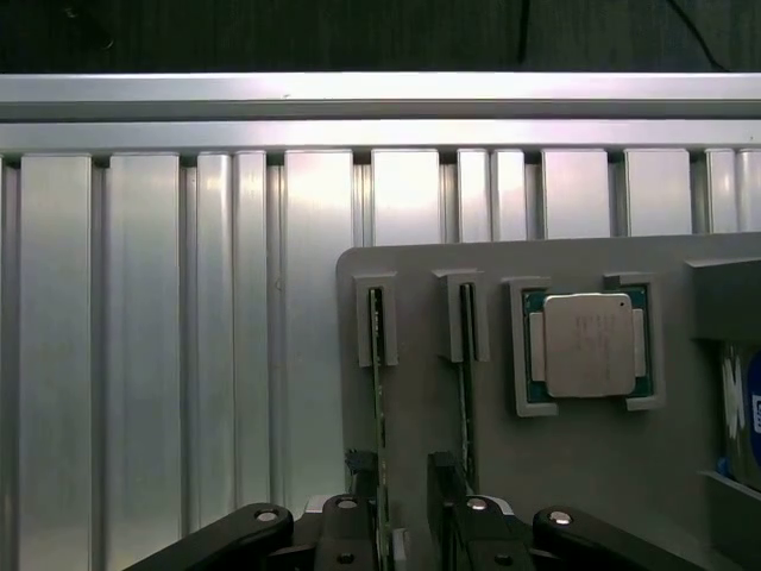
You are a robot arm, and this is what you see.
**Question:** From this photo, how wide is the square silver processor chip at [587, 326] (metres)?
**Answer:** 0.038 metres

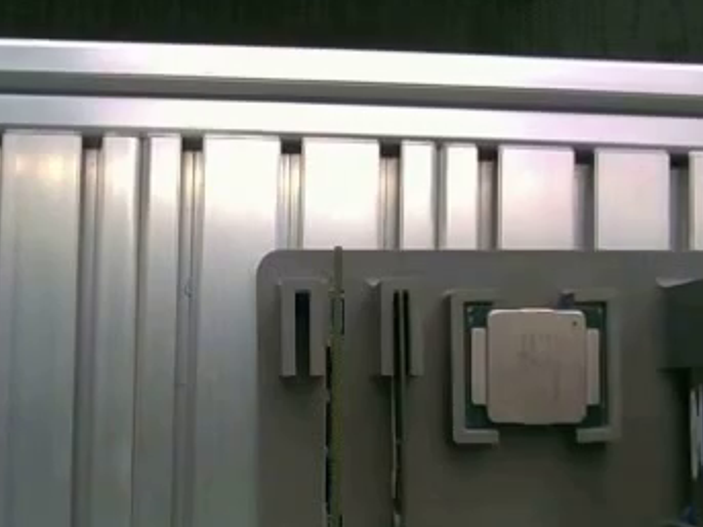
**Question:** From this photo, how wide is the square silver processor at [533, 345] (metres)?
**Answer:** 0.038 metres

